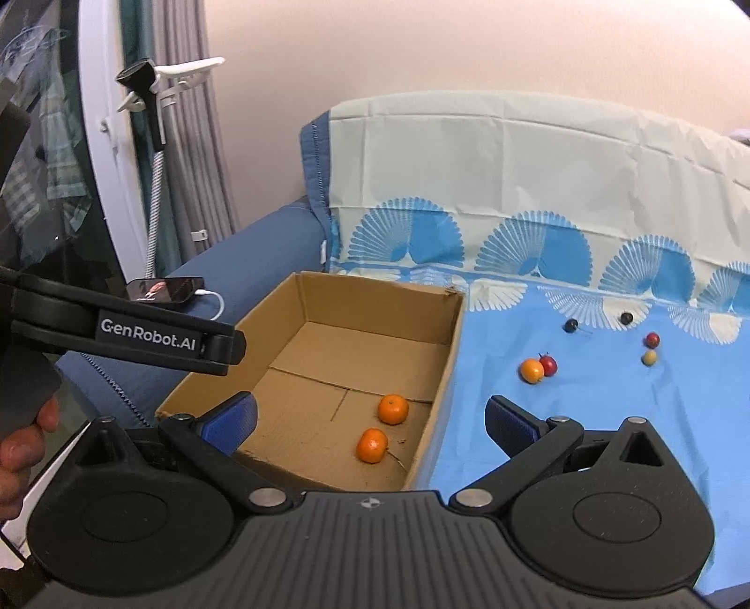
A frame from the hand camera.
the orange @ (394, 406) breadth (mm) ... 40
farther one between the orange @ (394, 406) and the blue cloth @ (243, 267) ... blue cloth
